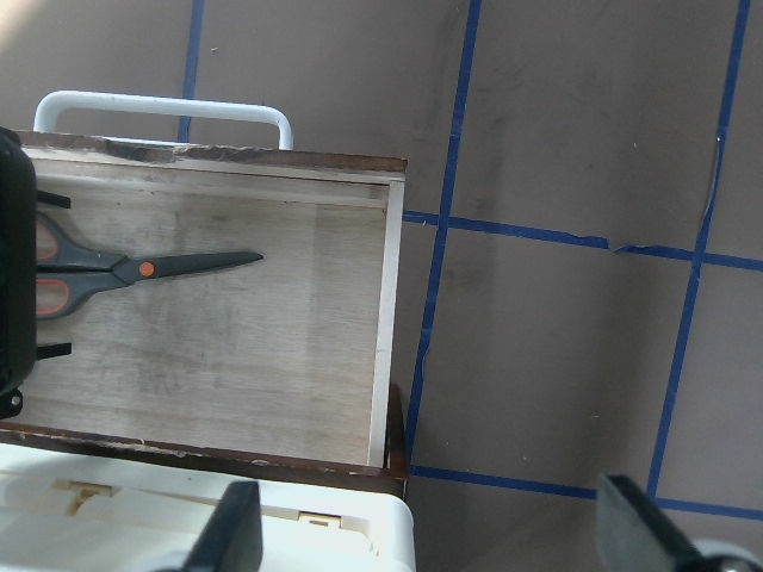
If the end effector should aim straight at the scissors at pixel (73,271), what in-plane move is needed? (in cm) Answer in JSON. Use signs: + is right and up.
Answer:
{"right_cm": -22.7, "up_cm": 4.7}
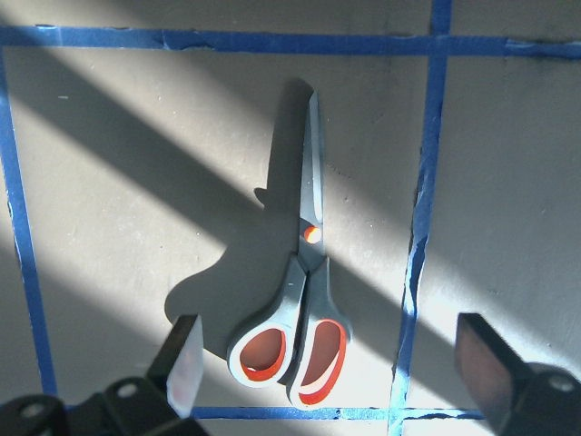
If the end effector should aim straight at the scissors, what in-plane move is needed? (in cm) Answer in JSON. Count right and up as positive.
Answer:
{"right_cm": -1.1, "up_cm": -5.3}
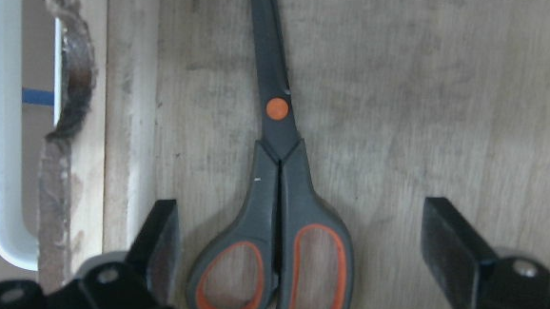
If the end effector should aim straight at the scissors, what in-plane move is needed? (in cm) Answer in JSON. Count right and up as positive.
Answer:
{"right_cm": -0.7, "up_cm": -2.0}
